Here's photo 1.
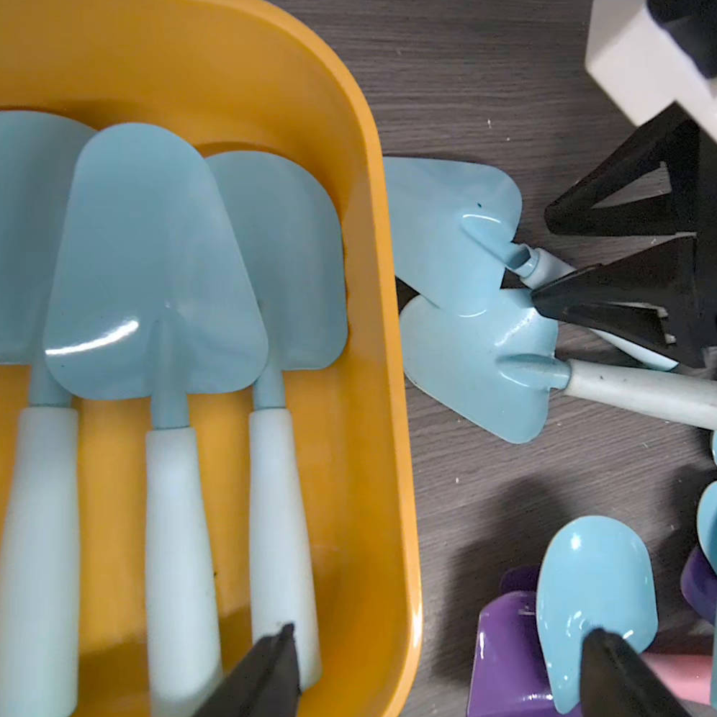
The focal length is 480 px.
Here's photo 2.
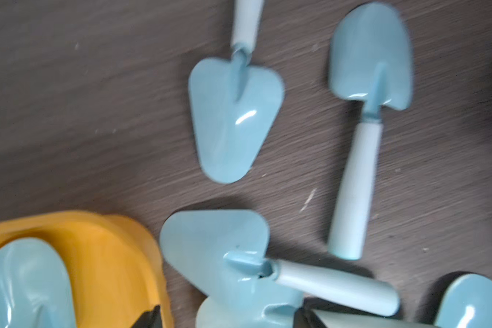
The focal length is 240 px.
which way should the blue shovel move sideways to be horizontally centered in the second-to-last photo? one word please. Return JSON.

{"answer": "right"}

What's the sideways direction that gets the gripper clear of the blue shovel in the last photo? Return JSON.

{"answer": "right"}

